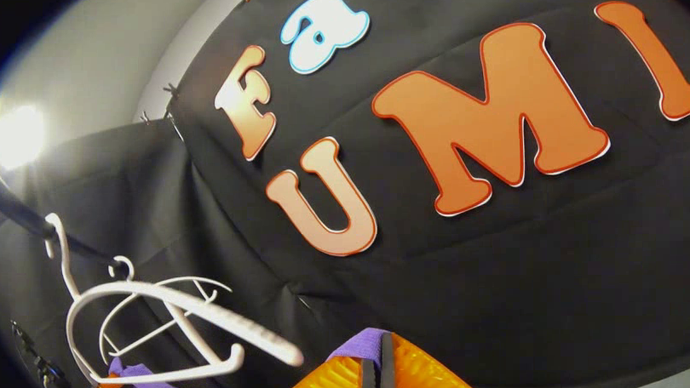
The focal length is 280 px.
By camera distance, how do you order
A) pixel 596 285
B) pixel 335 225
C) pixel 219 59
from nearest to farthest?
1. pixel 596 285
2. pixel 335 225
3. pixel 219 59

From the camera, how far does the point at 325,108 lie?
0.626m

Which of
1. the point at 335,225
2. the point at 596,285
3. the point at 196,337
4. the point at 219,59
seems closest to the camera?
the point at 196,337

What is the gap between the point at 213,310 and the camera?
119 mm

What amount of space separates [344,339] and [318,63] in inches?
40.91

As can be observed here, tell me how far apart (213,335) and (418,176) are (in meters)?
0.858

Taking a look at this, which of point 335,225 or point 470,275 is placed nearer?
point 470,275

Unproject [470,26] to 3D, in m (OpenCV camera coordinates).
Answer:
(0.221, -0.371, 0.382)

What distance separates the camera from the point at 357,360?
10.1 cm

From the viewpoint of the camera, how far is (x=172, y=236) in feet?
2.772

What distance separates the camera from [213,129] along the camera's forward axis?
925 millimetres

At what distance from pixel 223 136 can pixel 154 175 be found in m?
0.374

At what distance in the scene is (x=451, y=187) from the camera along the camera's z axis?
512 millimetres

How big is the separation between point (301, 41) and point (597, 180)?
2.529 feet

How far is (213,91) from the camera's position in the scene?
34.46 inches

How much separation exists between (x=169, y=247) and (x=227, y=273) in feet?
0.821

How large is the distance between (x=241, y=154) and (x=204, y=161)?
0.268 metres

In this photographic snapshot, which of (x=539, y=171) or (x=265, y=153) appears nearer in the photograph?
(x=539, y=171)

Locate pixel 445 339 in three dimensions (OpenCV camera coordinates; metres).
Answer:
(0.302, 0.507, 0.686)

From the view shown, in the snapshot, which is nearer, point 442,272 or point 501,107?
point 501,107

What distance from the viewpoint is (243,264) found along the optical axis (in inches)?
36.47

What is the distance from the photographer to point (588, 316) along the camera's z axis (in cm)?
40.8

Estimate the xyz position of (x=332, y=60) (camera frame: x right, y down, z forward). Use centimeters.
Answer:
(-3.7, -36.4, 58.4)
